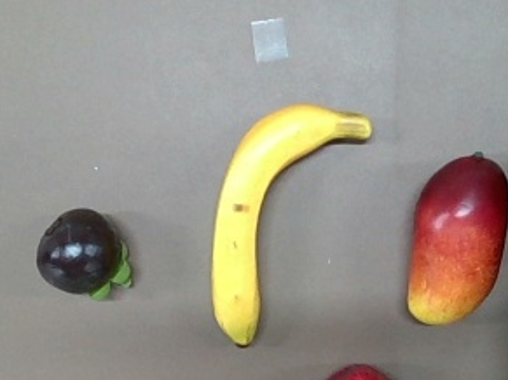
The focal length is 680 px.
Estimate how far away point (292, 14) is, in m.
0.492
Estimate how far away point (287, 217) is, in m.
0.511
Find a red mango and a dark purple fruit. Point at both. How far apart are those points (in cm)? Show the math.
Red mango: at (459, 227), depth ≈ 44.6 cm
Dark purple fruit: at (81, 257), depth ≈ 47.3 cm
Gap in the image plane ≈ 25.8 cm
Depth gap = 47.3 - 44.6 = 2.7 cm
Distance = √(gap in the image plane² + depth gap²) = √(25.8² + 2.7²) = 25.9 cm
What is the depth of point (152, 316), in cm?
53.0
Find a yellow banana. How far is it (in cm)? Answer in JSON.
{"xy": [294, 131], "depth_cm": 47.1}
